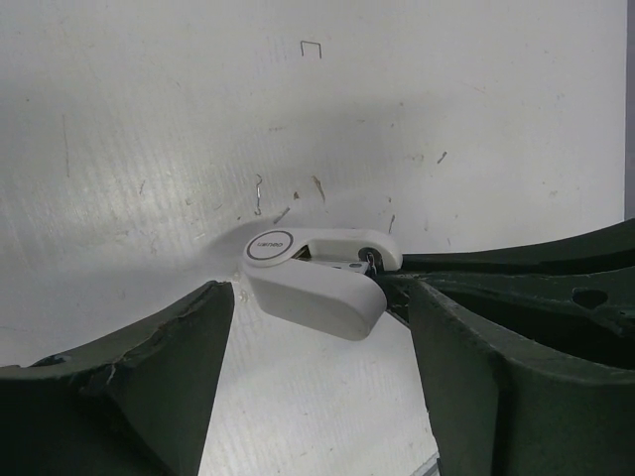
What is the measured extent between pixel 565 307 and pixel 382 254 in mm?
65

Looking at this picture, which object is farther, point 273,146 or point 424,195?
point 424,195

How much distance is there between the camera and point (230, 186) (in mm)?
190

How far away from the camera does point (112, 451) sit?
0.071 meters

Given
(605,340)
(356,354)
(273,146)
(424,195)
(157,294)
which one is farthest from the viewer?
(424,195)

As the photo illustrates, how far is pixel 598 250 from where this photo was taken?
0.440 ft

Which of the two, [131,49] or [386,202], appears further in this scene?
[386,202]

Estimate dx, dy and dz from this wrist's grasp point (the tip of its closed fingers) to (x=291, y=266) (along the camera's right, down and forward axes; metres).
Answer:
(-0.011, -0.008, 0.007)

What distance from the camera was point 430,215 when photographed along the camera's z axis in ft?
0.919

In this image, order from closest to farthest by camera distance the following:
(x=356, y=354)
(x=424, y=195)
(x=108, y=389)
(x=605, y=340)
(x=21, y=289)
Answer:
(x=108, y=389), (x=605, y=340), (x=21, y=289), (x=356, y=354), (x=424, y=195)

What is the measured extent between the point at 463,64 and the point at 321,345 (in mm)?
227

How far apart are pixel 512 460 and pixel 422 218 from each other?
0.708 feet

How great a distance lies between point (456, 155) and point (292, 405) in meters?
0.211

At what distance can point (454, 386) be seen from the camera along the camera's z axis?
0.097m

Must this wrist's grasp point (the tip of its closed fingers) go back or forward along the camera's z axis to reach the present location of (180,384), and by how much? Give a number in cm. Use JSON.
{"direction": "back", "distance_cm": 4.9}

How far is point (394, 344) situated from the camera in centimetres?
27.1

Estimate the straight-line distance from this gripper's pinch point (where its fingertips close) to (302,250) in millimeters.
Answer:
22

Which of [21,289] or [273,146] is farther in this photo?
[273,146]

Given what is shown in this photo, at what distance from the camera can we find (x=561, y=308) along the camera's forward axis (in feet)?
0.407

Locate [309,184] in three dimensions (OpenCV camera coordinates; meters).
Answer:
(-0.005, -0.032, 0.217)

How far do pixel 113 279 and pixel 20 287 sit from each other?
3.2 centimetres

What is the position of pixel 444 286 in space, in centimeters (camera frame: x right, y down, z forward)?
(4.8, 1.7, 14.7)

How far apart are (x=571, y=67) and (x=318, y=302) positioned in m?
0.402

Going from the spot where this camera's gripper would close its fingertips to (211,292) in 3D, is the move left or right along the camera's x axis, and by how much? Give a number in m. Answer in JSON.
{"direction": "left", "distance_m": 0.035}

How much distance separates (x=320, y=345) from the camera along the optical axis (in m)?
0.233

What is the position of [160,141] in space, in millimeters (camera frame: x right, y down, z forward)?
(-69, -44, 169)

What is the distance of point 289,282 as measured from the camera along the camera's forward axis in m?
0.151
